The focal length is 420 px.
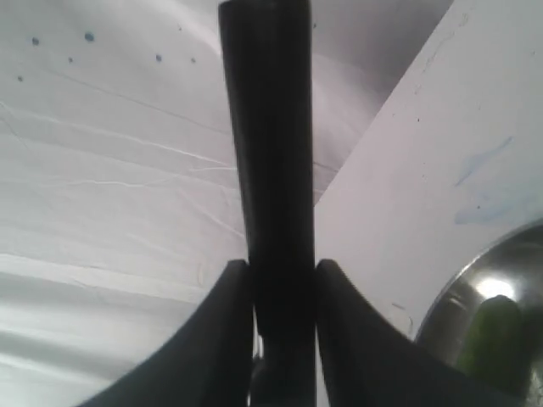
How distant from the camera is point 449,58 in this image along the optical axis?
15.28 inches

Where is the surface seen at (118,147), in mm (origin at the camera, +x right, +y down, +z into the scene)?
(-227, -57, 626)

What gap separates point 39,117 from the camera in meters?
0.594

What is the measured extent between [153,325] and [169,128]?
473 mm

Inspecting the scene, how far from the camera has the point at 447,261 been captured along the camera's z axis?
1.027 ft

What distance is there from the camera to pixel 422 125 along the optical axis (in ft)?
1.295

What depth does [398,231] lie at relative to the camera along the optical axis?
1.240ft

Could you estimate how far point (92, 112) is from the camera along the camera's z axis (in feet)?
1.932

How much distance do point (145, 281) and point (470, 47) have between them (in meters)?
0.668

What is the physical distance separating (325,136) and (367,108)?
72 mm

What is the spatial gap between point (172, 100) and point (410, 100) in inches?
12.49

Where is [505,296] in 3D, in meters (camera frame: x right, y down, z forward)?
(0.143, 0.068, 0.258)

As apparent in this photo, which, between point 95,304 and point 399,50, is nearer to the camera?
point 399,50

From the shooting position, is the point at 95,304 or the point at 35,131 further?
the point at 95,304

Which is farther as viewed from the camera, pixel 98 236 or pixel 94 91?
pixel 98 236

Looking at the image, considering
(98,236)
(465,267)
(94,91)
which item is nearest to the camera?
(465,267)

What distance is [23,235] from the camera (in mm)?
731

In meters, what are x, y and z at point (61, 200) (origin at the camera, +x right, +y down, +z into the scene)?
(-0.341, 0.025, 0.687)

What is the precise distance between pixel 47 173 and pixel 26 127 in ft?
0.267

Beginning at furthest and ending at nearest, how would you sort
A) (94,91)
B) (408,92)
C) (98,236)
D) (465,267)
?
(98,236), (94,91), (408,92), (465,267)

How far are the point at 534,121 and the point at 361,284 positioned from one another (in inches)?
8.22

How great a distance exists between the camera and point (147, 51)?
53.3 centimetres

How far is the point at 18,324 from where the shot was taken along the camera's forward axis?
0.871m
